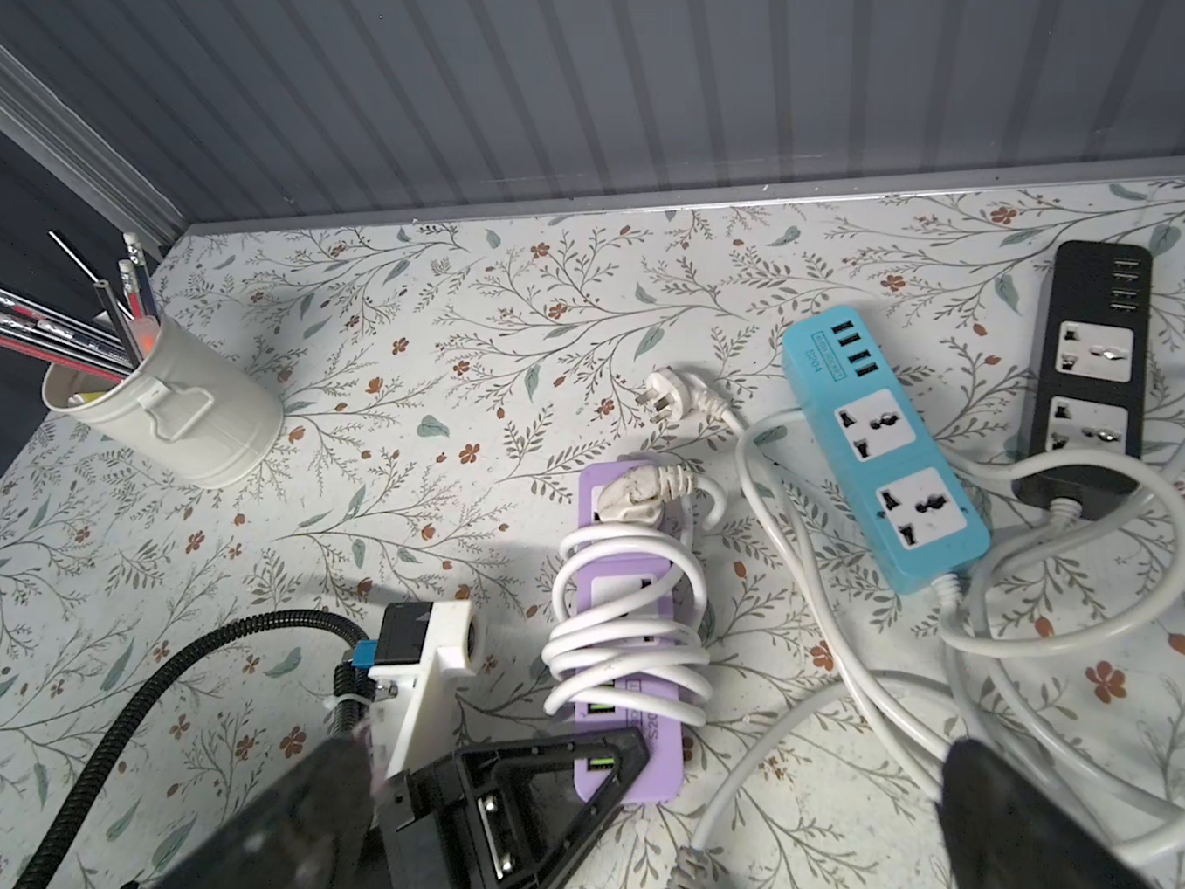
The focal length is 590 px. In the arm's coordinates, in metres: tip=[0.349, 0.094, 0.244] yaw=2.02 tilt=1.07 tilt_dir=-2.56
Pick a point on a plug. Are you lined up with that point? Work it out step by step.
Plug: at (634, 498)
Going straight down, the gripper lands at: (771, 830)
Error right in the image ≈ -0.051 m
Error up in the image ≈ 0.133 m
Image right, in the arm's axes = (cos(yaw), sin(yaw)) = (cos(2.02), sin(2.02)) = (-0.434, 0.901)
Image up, in the arm's axes = (-sin(yaw), cos(yaw)) = (-0.901, -0.434)
Move = error right × image right + error up × image up = -0.051 × (-0.434, 0.901) + 0.133 × (-0.901, -0.434) = (-0.098, -0.104) m
Target = tip + move = (0.349, 0.094) + (-0.098, -0.104) = (0.251, -0.010) m
Length of the move = √((-0.098)² + (-0.104)²) = 0.143 m
Lined up (within 0.02 m)? 0.143 ≥ 0.02, so no
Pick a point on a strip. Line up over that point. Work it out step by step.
Strip: at (660, 742)
Going straight down, the gripper lands at: (771, 830)
Error right in the image ≈ -0.041 m
Error up in the image ≈ 0.028 m
Image right, in the arm's axes = (cos(yaw), sin(yaw)) = (cos(2.02), sin(2.02)) = (-0.434, 0.901)
Image up, in the arm's axes = (-sin(yaw), cos(yaw)) = (-0.901, -0.434)
Move = error right × image right + error up × image up = -0.041 × (-0.434, 0.901) + 0.028 × (-0.901, -0.434) = (-0.007, -0.049) m
Target = tip + move = (0.349, 0.094) + (-0.007, -0.049) = (0.342, 0.045) m
Length of the move = √((-0.007)² + (-0.049)²) = 0.049 m
Lined up before the move (within 0.02 m)? 0.049 ≥ 0.02, so no
